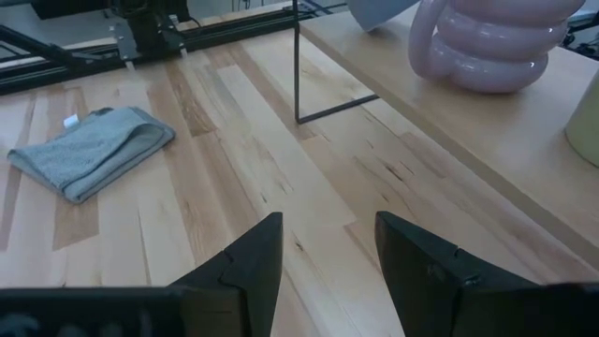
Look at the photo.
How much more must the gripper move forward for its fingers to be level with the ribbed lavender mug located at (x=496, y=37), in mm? Close to 134 mm.
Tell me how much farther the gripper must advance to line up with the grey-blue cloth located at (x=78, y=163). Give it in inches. Roughly 10.8 in ahead of the tips.
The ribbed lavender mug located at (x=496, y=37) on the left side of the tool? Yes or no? no
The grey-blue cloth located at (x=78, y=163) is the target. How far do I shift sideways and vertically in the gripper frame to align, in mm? Go 299 mm left and 74 mm down.
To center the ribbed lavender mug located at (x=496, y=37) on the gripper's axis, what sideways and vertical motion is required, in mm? Go 126 mm right and 68 mm up.
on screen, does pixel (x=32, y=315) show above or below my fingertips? In the image, pixel (x=32, y=315) is below the fingertips.
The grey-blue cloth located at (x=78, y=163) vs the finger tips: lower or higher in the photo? In the photo, the grey-blue cloth located at (x=78, y=163) appears higher than the finger tips.
